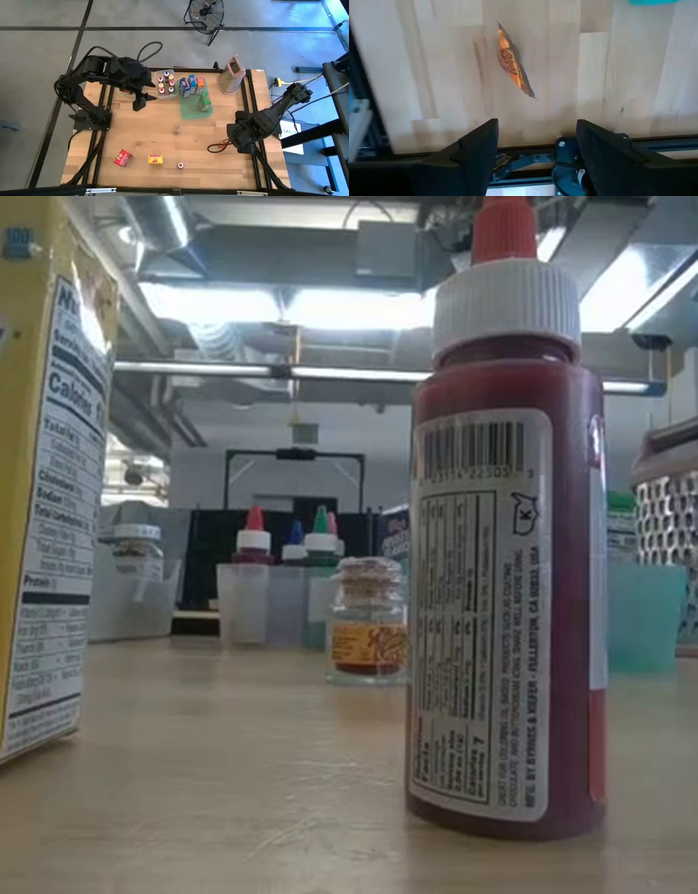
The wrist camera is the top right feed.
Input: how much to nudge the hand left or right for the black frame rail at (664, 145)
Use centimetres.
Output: 24.5 centimetres right.
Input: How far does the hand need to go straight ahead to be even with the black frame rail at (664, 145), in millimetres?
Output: Approximately 171 millimetres.
